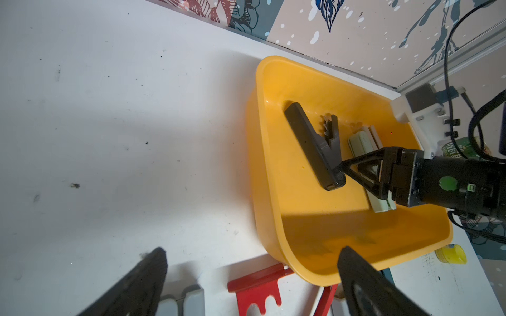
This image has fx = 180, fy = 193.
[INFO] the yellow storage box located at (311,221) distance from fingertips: 18.1 centimeters
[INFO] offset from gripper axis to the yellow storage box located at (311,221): right: 8.5 centimeters, down: 10.4 centimeters
